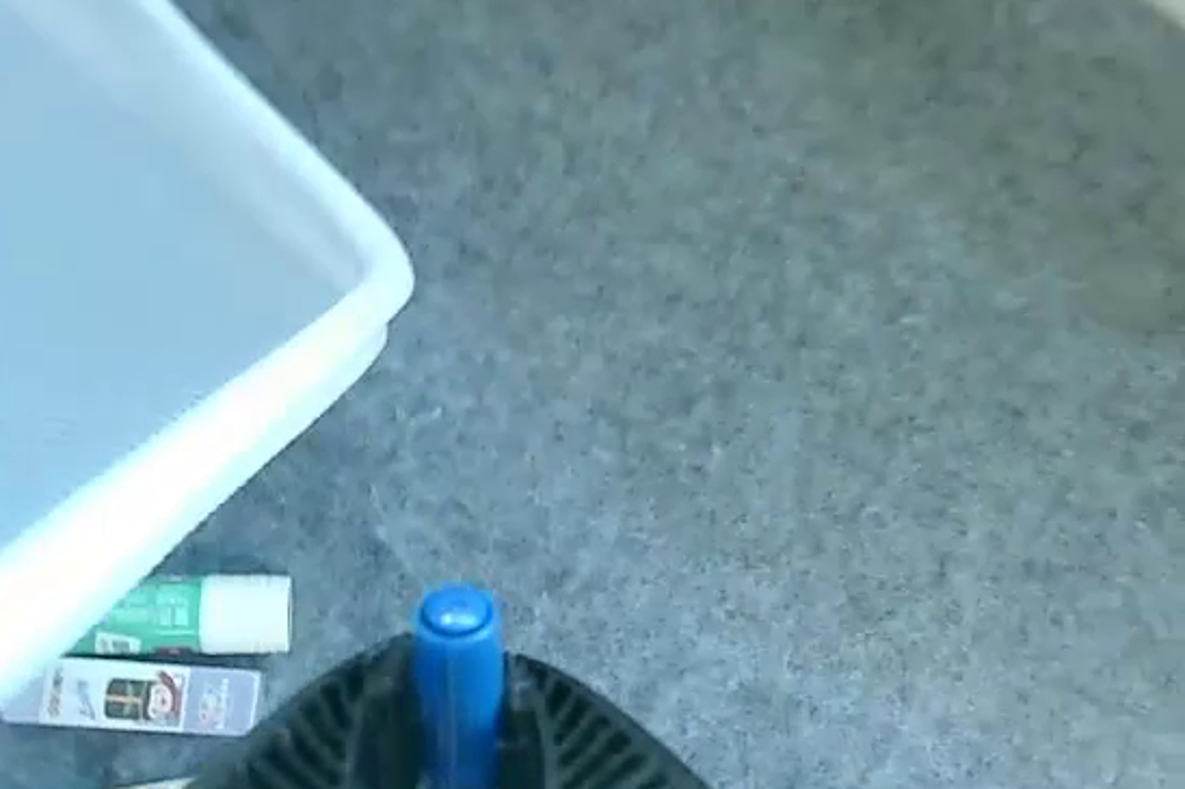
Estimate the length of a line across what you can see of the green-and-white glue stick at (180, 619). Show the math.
True size: about 1.8 cm
Endpoints: (180, 578), (180, 649)
Size in pixels = 649 - 578 = 71 px
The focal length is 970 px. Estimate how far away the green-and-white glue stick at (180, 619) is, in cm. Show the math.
Distance = focal length * true size / size in pixels = 970 * 1.8 / 71 = 24.6 cm
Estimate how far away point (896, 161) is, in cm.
32.4
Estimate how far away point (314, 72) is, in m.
0.291
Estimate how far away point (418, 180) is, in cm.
29.3
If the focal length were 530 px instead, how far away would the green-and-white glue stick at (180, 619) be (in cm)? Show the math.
Distance = focal length * true size / size in pixels = 530 * 1.8 / 71 = 13.4 cm
